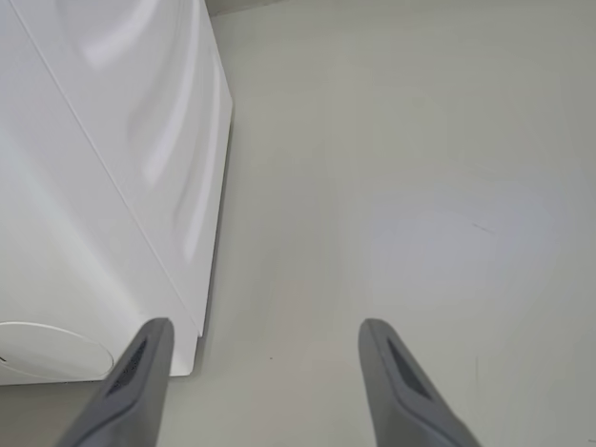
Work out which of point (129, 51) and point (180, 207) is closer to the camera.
point (129, 51)
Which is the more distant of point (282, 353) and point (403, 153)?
point (403, 153)
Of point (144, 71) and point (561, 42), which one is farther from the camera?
point (561, 42)
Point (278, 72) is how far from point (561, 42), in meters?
0.371
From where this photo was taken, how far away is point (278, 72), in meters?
0.713
